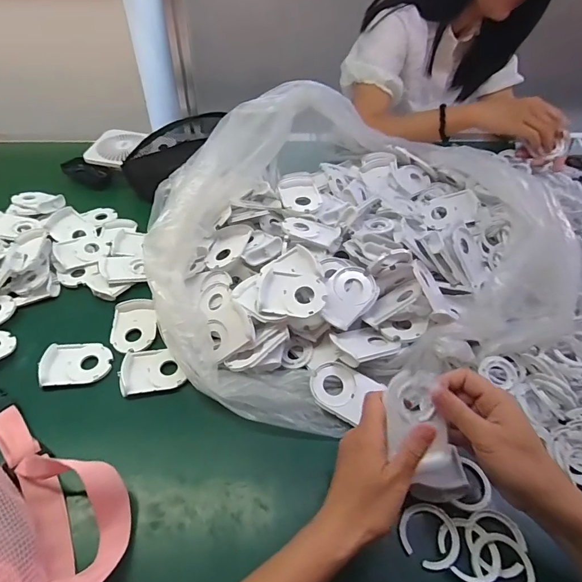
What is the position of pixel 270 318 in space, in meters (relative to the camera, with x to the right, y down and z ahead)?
(-0.026, 0.031, 0.467)

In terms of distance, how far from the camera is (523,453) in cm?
32.4

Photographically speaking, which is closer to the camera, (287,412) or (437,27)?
(287,412)

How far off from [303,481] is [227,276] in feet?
0.86

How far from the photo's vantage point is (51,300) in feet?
1.85

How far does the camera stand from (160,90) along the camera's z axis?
118.7cm

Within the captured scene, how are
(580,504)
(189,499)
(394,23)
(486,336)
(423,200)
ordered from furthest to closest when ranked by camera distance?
(394,23) > (423,200) > (486,336) > (189,499) > (580,504)

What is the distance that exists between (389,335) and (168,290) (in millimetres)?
269

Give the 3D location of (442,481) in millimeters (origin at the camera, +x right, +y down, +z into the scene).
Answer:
(149, 188, 405)

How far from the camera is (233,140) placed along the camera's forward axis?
58.6cm

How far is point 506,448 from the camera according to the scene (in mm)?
329

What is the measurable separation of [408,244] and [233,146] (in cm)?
29.6

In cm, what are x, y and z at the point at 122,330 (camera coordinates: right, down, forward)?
(-22.7, 5.2, 51.9)

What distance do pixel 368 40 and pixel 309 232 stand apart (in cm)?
58.1

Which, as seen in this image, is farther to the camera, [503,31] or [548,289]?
[503,31]

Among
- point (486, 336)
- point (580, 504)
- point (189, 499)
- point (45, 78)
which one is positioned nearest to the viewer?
point (580, 504)

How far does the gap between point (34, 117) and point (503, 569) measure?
170.5 centimetres

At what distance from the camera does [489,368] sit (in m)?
0.48

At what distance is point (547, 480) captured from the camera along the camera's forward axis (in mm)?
318

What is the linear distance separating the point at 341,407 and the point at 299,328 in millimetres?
107

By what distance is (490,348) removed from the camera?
1.599ft

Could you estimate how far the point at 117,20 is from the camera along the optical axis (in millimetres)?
1212

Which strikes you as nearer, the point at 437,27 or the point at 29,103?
the point at 437,27
